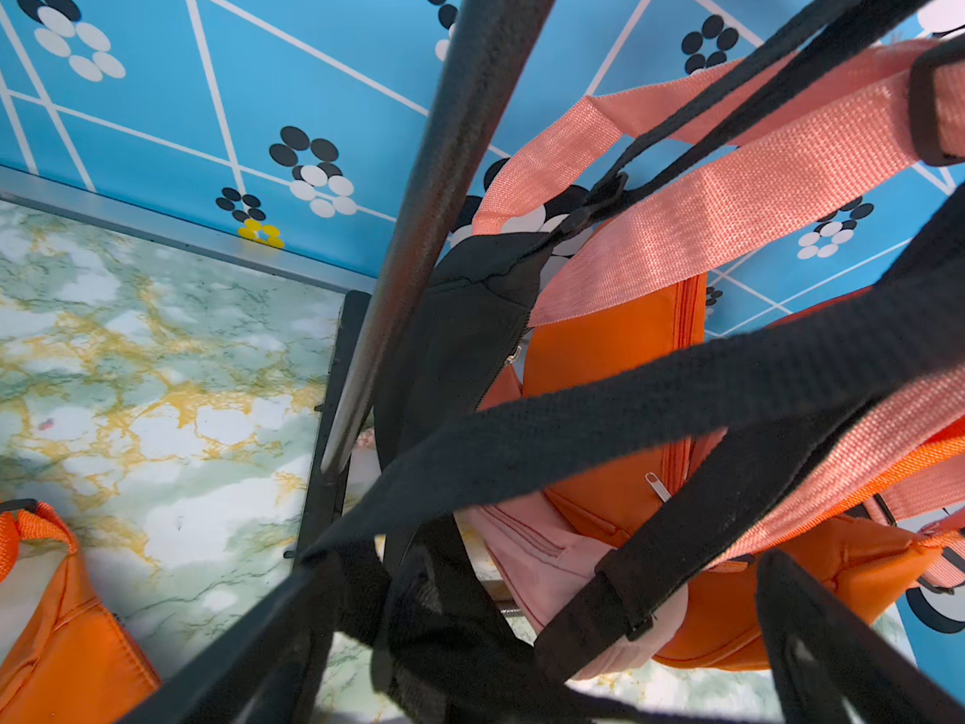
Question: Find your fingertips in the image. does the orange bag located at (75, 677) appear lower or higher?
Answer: Lower

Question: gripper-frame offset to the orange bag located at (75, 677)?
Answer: 24.1 centimeters to the left, 16.4 centimeters down, 6.3 centimeters forward

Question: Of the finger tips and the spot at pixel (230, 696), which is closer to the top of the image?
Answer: The finger tips

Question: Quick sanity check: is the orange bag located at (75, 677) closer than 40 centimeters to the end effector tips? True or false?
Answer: True

